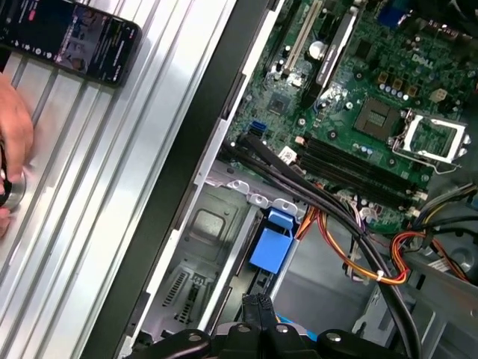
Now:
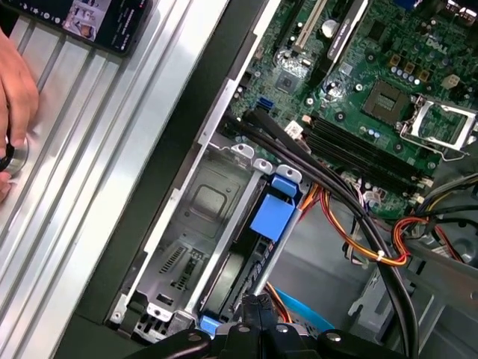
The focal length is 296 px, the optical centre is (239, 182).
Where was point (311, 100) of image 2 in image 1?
[303, 121]
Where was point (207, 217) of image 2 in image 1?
[206, 240]
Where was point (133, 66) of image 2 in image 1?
[126, 95]
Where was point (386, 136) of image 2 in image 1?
[379, 152]
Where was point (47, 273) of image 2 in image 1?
[50, 305]
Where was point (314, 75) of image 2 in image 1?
[304, 98]
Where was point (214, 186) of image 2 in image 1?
[212, 210]
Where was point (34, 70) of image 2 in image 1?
[29, 103]
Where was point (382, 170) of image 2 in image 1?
[376, 186]
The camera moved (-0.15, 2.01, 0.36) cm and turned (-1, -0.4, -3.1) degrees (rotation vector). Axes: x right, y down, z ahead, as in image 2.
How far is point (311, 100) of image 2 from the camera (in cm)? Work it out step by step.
In image 1: (303, 121)
Lens distortion: small
Without the rotation = (303, 121) rotated by (1, 0.4, 3.1) degrees = (309, 119)
Disparity in y = 119 - 100 = 19 px
Pixels from centre = 119 - 182 = -63 px
Depth = (focal length * move down - pixels from centre * move ahead) / disparity = (296 * 2.01 - (-63) * 0.36) / 19 = (594.96 - (-22.68)) / 19 = 617.64 / 19 = 32.5 cm
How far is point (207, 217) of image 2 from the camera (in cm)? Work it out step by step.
In image 1: (206, 240)
Lens distortion: small
Without the rotation = (206, 240) rotated by (1, 0.4, 3.1) degrees = (205, 233)
Disparity in y = 233 - 217 = 16 px
Pixels from centre = 233 - 182 = 51 px
Depth = (focal length * move down - pixels from centre * move ahead) / disparity = (296 * 2.01 - 51 * 0.36) / 16 = (594.96 - 18.36) / 16 = 576.6 / 16 = 36.0 cm
